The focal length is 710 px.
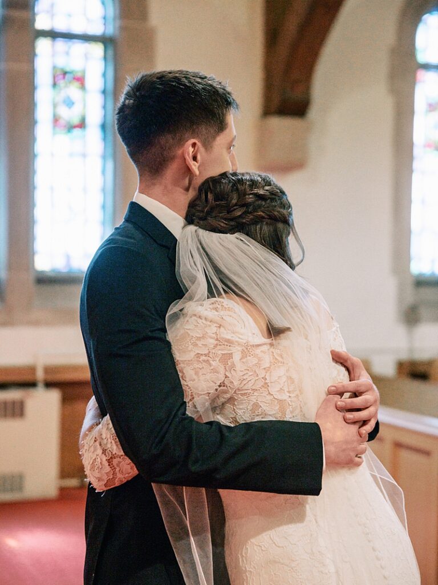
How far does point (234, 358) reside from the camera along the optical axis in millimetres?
1412

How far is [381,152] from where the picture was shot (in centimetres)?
708

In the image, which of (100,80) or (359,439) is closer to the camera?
(359,439)

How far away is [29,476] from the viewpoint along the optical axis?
18.3 ft

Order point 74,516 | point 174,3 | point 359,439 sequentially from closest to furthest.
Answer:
point 359,439
point 74,516
point 174,3

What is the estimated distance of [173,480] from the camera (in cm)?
133

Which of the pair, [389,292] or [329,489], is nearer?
[329,489]

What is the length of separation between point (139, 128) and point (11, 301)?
461 centimetres

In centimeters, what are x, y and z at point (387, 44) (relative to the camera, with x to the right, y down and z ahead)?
(167, -246, 708)

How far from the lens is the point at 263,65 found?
6.50 meters

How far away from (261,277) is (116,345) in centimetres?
37

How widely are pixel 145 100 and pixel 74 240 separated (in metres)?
4.89

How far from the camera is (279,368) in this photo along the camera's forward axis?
4.78 feet

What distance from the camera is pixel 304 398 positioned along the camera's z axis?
4.86ft

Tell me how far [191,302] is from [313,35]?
207 inches

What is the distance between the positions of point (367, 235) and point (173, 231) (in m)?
5.70

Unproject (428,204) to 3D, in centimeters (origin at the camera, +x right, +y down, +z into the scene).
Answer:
(222, -93, 757)

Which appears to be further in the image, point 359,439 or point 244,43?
point 244,43

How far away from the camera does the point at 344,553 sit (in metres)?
1.47

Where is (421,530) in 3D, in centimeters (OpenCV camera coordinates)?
(103, 121, 362)

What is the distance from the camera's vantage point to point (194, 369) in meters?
1.41

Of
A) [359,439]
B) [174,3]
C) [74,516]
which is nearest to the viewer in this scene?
[359,439]

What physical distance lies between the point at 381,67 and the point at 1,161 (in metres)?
3.78
